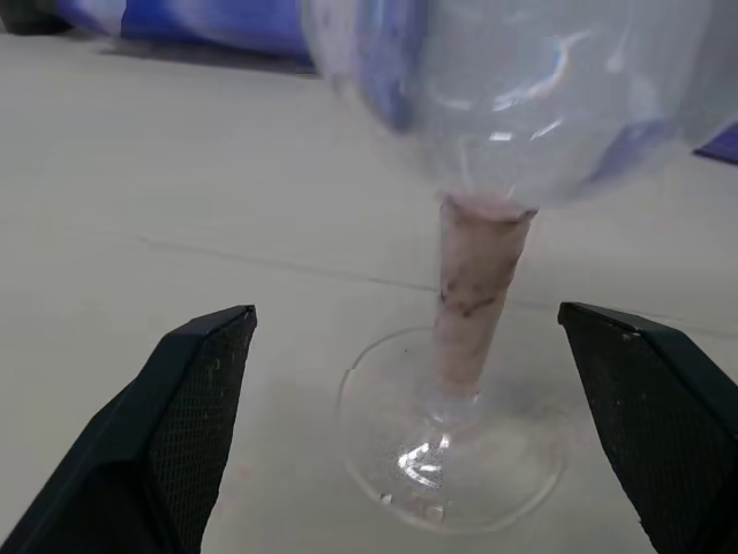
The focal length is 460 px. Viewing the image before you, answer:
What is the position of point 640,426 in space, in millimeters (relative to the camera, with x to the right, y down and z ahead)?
(45, 24, 73)

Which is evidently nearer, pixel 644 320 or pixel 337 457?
pixel 644 320

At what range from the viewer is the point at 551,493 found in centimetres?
12.8

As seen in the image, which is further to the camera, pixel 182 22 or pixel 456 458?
pixel 182 22

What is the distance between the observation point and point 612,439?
0.268 ft

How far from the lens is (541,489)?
0.129 m

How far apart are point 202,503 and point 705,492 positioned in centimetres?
7.2

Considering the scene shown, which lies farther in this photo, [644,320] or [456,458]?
[456,458]

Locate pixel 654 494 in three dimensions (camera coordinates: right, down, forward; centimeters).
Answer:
(4.5, 3.3, 7.0)

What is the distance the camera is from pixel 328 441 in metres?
0.139

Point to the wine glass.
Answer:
(484, 231)

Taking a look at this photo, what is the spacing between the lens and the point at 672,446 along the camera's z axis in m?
0.066

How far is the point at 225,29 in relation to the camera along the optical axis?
371mm

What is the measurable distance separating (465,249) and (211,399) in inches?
2.24

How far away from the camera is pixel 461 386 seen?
0.474 ft

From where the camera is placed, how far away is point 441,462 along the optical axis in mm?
136

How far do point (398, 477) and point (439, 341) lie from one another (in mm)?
42

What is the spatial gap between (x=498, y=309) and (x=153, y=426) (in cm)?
8.0
